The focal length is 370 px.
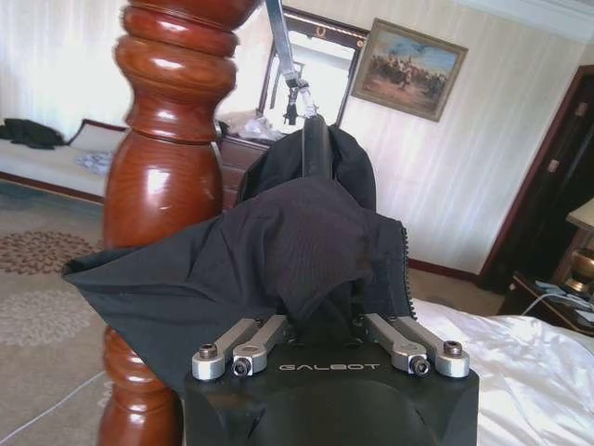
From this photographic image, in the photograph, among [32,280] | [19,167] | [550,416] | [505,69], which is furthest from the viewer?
[505,69]

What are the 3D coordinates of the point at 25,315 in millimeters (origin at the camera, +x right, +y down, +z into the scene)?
(-1317, 422, 1746)

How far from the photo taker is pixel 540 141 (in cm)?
329.1

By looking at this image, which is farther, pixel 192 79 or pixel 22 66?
pixel 22 66

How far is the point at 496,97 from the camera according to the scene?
10.366 feet

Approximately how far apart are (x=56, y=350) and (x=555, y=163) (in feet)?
12.717

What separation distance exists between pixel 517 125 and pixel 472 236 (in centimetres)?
108.4

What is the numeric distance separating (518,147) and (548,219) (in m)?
0.728

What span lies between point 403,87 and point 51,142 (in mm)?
2981

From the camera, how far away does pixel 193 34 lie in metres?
0.202

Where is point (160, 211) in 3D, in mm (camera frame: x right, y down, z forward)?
(-90, -11, 236)

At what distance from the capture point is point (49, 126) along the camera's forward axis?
3149mm

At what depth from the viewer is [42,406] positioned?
4.445ft

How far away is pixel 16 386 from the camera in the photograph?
139.7cm

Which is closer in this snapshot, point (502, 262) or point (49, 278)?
point (49, 278)

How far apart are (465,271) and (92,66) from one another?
3923 mm

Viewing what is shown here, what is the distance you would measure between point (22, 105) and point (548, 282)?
14.035ft

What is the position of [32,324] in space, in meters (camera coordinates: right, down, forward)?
(-1.257, 0.456, 1.708)

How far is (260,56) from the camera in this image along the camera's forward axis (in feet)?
9.766

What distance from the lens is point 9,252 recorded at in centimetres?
217.7

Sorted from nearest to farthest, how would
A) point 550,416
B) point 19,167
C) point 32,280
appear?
point 550,416 → point 32,280 → point 19,167

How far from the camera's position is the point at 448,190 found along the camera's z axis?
11.298 feet

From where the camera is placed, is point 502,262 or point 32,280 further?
point 502,262
